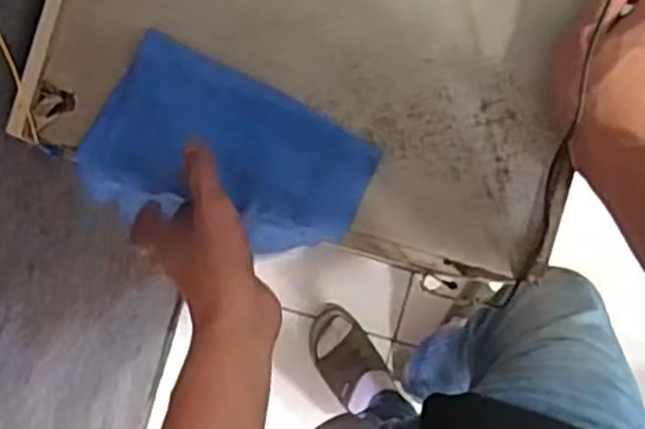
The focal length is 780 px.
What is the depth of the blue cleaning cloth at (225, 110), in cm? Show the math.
Endpoints: (102, 105), (350, 227)
Real size ~ 19.9 cm
Size in pixels = sqrt((350 - 102)**2 + (227 - 105)**2) = 276 px
Depth = focal length * real size / size in pixels = 780 * 19.9 / 276 = 56.2 cm
